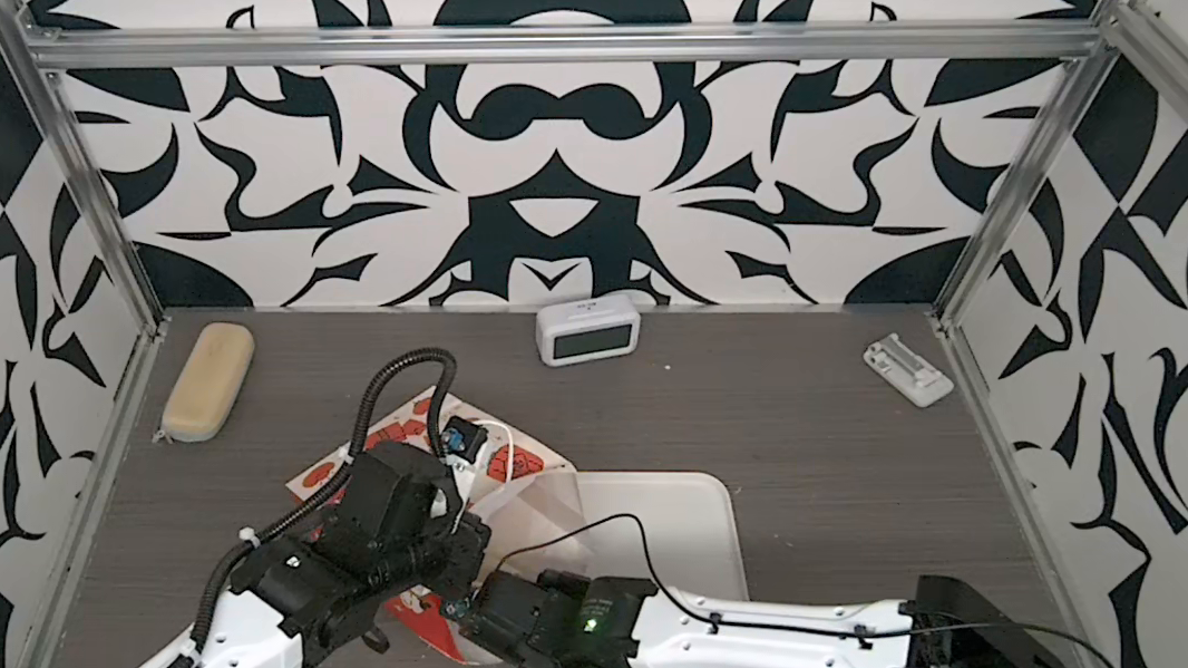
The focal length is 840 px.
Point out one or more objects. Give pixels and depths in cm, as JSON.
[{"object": "beige glasses case", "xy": [204, 390], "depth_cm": 110.3}, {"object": "white digital clock", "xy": [581, 331], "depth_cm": 113.0}, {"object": "small white device", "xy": [896, 360], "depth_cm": 116.2}]
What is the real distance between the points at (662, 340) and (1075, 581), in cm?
57.8
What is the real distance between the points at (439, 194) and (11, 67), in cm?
51.1
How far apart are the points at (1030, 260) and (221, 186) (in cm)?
106.9
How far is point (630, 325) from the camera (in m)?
1.14
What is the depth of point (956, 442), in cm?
113.0
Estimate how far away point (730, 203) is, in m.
1.16
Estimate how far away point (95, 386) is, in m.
1.15
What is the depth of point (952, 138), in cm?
105.6
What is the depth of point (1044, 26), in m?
0.95
